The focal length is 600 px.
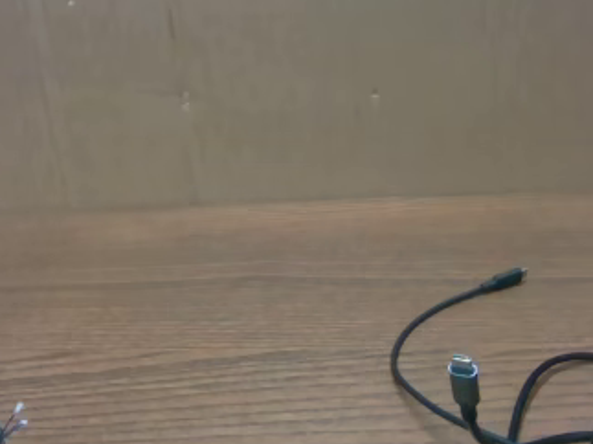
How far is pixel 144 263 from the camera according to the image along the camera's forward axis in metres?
0.545

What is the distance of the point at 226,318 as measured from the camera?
453 millimetres

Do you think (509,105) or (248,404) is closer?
(248,404)

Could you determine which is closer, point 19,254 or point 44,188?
point 19,254

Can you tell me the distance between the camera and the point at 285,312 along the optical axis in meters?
0.455

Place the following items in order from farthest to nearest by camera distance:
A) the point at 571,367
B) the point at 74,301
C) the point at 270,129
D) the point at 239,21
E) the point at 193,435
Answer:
the point at 270,129
the point at 239,21
the point at 74,301
the point at 571,367
the point at 193,435

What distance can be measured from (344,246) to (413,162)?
0.135m

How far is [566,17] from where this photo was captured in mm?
539

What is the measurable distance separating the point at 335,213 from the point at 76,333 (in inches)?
10.75

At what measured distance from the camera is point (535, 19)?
54.3cm

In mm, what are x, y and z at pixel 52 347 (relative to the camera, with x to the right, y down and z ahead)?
(-179, 92, 438)

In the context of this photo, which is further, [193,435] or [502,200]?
[502,200]

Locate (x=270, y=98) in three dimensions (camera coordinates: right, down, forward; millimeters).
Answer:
(-26, -125, 600)

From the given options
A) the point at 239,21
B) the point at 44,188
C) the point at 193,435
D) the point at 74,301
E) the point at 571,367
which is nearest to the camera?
the point at 193,435

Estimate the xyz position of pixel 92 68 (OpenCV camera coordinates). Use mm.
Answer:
(-207, -156, 606)

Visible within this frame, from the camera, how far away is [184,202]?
0.659 meters

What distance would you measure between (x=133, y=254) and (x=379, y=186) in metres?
0.259

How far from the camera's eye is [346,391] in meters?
0.369

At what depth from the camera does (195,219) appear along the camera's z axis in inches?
24.41

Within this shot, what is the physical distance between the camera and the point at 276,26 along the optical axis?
1.869ft

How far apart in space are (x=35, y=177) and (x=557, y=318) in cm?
54.7

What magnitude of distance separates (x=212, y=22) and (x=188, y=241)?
0.212 metres

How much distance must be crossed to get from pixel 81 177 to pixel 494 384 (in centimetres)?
48.7
